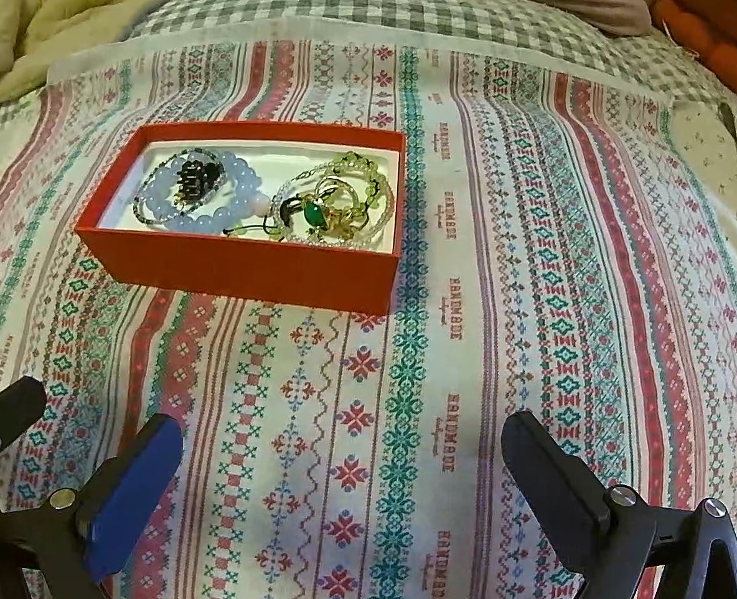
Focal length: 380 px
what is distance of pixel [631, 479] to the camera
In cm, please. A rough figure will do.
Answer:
approximately 16 cm
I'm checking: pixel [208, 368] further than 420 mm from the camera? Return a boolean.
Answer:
false
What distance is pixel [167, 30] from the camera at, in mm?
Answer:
approximately 319 mm
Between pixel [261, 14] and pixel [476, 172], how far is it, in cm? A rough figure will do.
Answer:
approximately 30 cm
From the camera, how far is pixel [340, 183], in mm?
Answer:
approximately 204 mm
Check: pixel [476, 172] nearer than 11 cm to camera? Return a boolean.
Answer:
false
